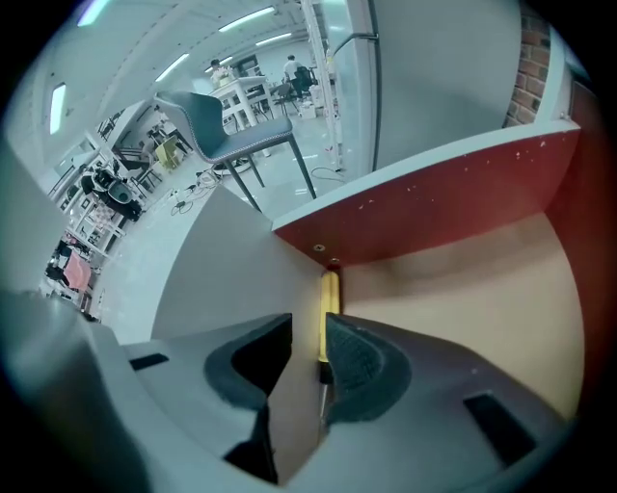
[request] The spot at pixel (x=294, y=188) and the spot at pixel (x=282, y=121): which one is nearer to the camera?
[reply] spot at pixel (x=282, y=121)
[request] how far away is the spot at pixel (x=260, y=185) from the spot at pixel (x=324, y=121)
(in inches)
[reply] 63.3
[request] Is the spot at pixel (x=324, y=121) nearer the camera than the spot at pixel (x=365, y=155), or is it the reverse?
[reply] spot at pixel (x=365, y=155)
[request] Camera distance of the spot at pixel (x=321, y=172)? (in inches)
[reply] 40.0
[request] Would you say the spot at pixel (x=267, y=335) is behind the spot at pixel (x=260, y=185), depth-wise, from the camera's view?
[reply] No
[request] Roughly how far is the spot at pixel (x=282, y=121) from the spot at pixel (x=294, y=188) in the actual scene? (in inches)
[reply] 17.4
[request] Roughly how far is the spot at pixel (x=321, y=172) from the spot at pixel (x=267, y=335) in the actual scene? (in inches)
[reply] 44.1
